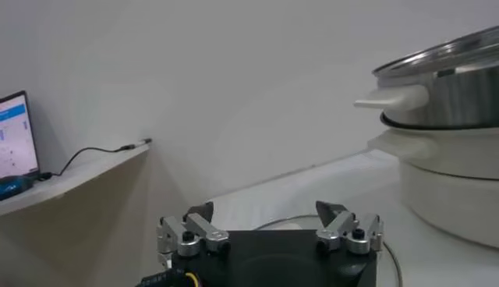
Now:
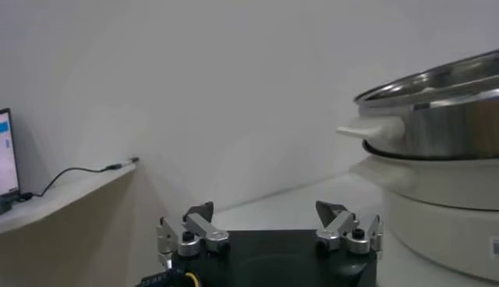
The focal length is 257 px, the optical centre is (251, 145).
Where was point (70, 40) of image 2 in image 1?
[80, 20]
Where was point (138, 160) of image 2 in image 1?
[151, 141]
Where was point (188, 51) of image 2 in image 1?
[198, 28]
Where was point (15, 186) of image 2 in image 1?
[35, 166]
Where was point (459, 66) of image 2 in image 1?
[489, 35]
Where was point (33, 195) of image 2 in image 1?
[52, 174]
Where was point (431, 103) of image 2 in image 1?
[456, 68]
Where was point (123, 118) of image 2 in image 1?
[135, 99]
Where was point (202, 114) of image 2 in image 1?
[213, 93]
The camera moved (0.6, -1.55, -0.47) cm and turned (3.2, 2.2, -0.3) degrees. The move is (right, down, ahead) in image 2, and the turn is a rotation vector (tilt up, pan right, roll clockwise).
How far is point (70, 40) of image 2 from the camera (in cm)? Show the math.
Same point in image 1: (80, 20)
Lens distortion: small
Without the rotation = (80, 20) rotated by (-3.2, -2.2, 0.3) degrees = (71, 33)
Disparity in y = 33 - 40 = -7 px, too small to triangulate
Depth: about 67.0 cm
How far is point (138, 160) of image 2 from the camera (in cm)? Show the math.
Same point in image 1: (151, 141)
Lens distortion: small
Without the rotation = (151, 141) rotated by (-3.2, -2.2, 0.3) degrees = (139, 155)
Disparity in y = 155 - 160 = -5 px, too small to triangulate
Depth: about 71.8 cm
